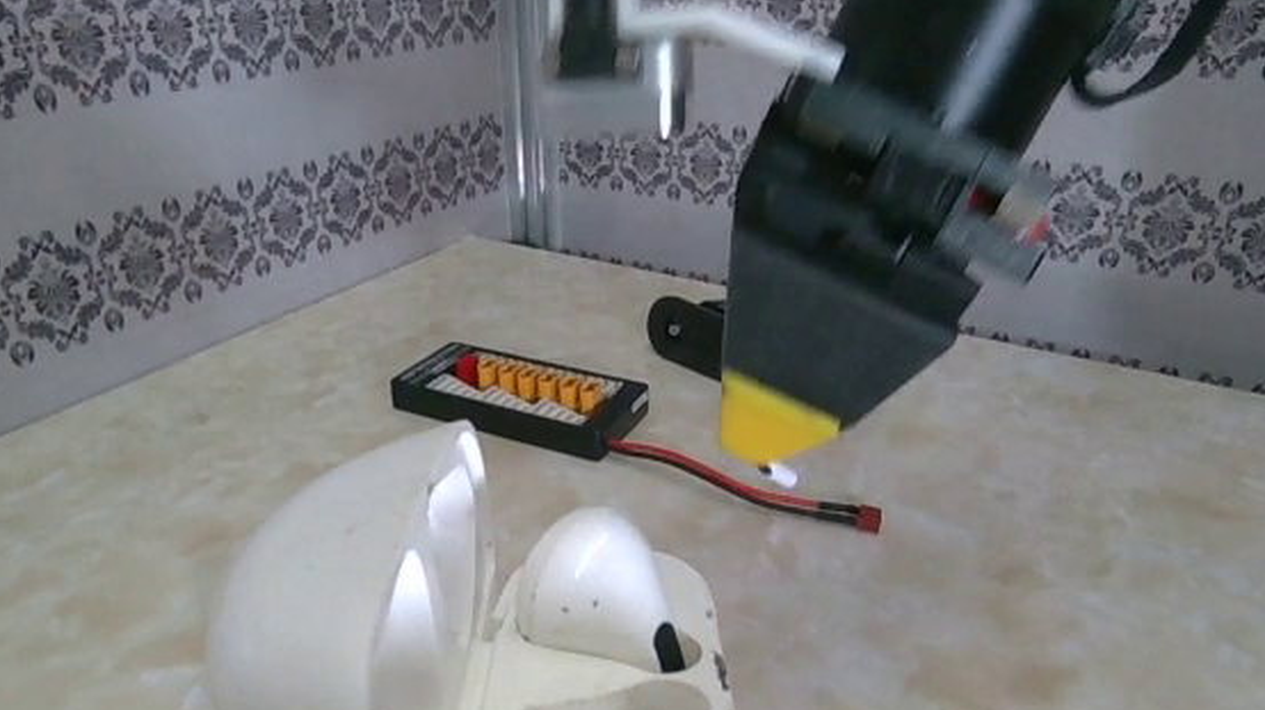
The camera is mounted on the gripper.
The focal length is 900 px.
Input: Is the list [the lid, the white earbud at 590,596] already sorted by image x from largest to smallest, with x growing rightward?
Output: no
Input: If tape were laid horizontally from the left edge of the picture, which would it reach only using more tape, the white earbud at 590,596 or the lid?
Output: the white earbud
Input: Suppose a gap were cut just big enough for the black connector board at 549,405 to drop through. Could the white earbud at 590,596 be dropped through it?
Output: yes
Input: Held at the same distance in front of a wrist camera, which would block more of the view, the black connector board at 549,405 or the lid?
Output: the black connector board
